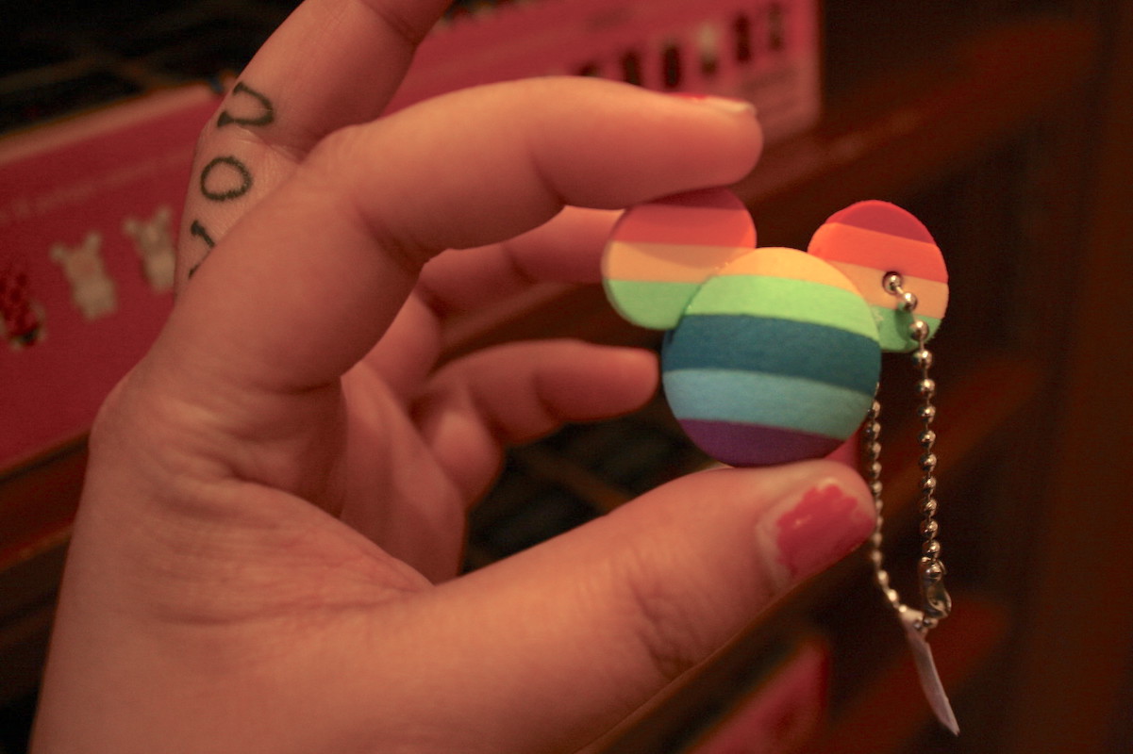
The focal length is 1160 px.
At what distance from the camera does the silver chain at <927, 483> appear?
That's 15.9 centimeters.
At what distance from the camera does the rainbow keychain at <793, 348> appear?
That's 14.8 centimeters.
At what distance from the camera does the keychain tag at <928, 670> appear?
That's 16.9 centimeters.
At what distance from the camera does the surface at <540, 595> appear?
That's 15.3 centimeters.
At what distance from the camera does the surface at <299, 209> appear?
That's 15.4 centimeters.
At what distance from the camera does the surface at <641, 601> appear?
That's 15.3 centimeters.
